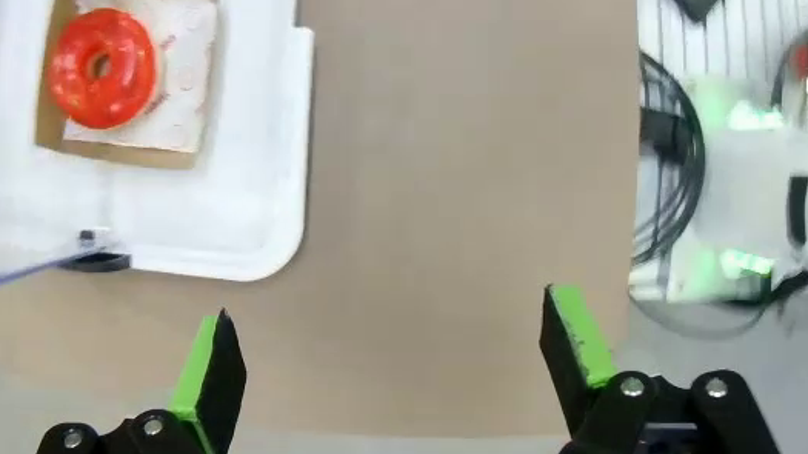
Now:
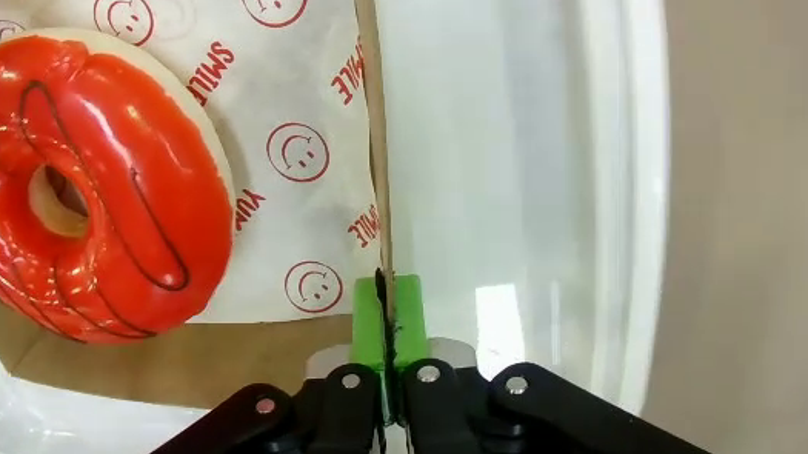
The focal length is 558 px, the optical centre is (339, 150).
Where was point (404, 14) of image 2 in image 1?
[233, 36]
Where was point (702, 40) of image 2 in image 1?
[351, 69]
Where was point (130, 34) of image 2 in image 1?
[146, 20]
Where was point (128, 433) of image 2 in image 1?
[65, 213]
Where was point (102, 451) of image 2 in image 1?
[45, 225]
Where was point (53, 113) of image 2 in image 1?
[112, 30]
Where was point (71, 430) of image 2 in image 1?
[34, 211]
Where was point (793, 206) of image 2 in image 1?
[409, 163]
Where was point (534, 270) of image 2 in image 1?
[262, 149]
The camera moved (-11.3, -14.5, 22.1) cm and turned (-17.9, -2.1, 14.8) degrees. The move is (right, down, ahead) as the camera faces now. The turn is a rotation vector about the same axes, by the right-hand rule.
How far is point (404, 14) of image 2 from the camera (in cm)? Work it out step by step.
Same point in image 1: (233, 36)
Lens distortion: small
Corrected for the turn = (233, 36) rotated by (17.9, 2.1, -14.8) degrees = (191, -127)
Parallax in x = 191 - 404 = -213 px
Pixels from centre = 191 - 339 = -148 px
Depth = (focal length · move right - pixels from centre · move ahead) / parallax = (558 · (-11.3) - (-148) · 22.1) / (-213) = (-6305.4 - (-3270.8)) / (-213) = -3034.6 / (-213) = 14.2 cm
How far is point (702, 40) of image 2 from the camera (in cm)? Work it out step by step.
Same point in image 1: (351, 69)
Lens distortion: too large to triangulate
Depth ≈ 13.6 cm
